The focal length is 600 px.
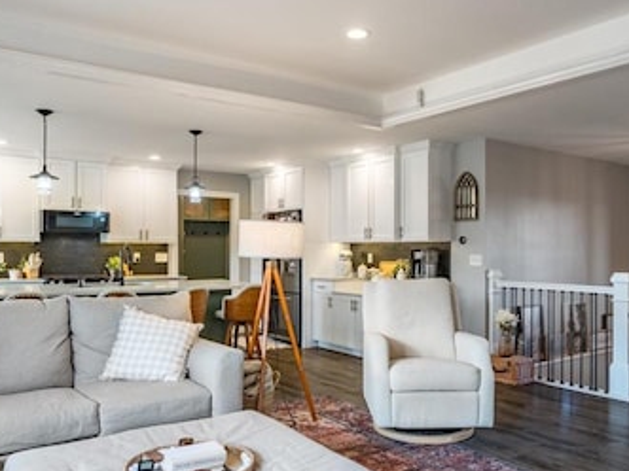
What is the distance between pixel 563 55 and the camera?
12.6 ft

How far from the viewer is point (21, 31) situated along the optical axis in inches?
146

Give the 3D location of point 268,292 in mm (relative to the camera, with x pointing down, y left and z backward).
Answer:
(415, 329, -4273)

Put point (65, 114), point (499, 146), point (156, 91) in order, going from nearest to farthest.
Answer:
point (156, 91), point (65, 114), point (499, 146)

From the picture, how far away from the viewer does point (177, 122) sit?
5.34 meters

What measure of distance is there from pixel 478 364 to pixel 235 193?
5.57 metres

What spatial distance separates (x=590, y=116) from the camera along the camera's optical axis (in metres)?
5.00

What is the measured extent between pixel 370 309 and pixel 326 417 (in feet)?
2.85

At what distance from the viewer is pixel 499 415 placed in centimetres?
434

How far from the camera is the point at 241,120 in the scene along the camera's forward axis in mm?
5226

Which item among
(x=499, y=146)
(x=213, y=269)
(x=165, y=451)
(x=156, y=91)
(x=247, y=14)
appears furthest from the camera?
(x=213, y=269)

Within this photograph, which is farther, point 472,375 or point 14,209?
point 14,209

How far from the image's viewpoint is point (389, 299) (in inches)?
167

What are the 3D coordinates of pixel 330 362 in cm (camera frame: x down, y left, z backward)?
(142, -18, -657)

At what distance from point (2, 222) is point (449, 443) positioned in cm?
567

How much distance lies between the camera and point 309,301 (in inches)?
301

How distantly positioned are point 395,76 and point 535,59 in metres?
1.11

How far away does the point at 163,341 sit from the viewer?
139 inches

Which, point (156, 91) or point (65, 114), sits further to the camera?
point (65, 114)

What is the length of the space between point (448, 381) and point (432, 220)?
262cm

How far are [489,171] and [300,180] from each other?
8.68ft

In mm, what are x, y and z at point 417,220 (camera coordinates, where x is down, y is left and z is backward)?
(-145, -1075, -6174)

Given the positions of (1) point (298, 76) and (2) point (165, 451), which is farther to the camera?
(1) point (298, 76)
